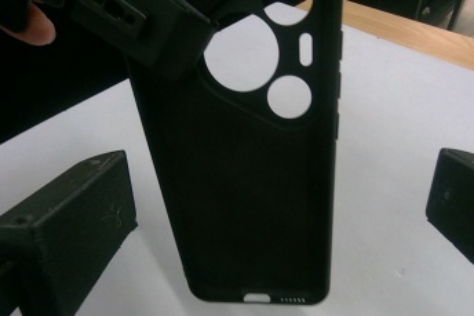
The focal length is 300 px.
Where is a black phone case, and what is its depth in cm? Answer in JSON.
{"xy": [243, 160], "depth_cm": 12.4}
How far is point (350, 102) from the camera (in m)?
0.327
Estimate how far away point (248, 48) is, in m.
0.427
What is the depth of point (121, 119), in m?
0.367
